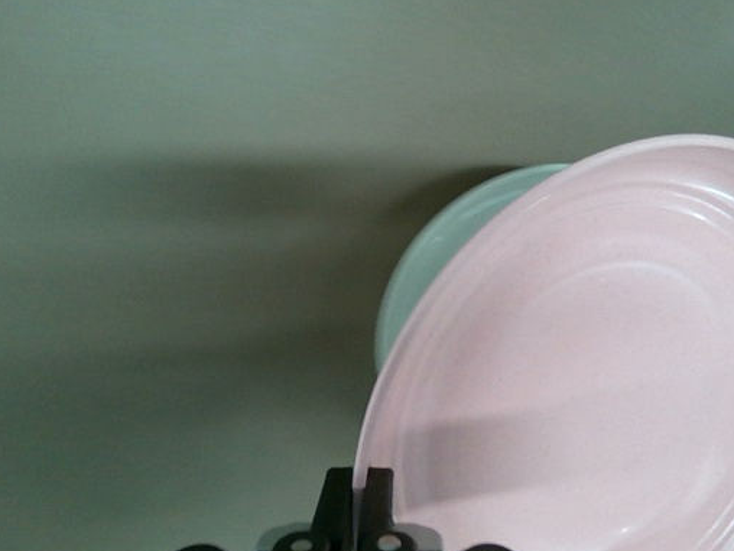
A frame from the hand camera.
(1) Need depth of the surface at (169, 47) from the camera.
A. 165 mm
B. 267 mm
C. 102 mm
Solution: B
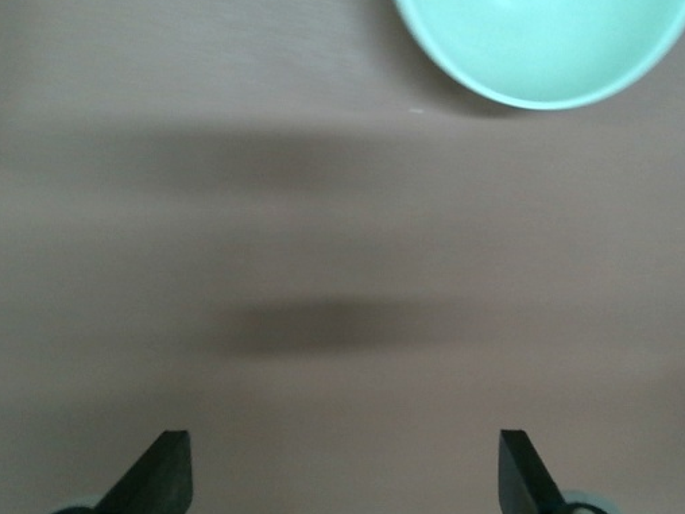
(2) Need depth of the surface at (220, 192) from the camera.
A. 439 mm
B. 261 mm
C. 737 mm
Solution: B
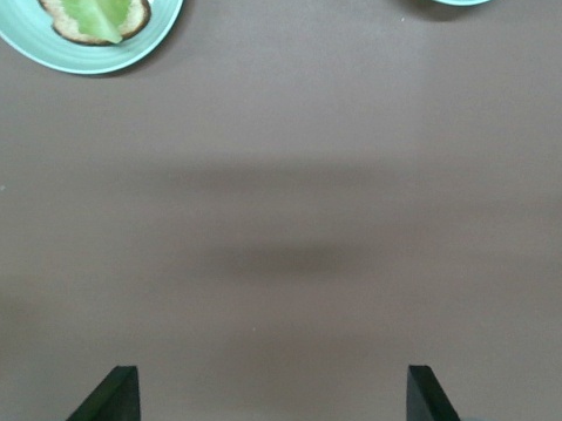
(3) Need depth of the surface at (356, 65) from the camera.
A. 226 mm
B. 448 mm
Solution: B
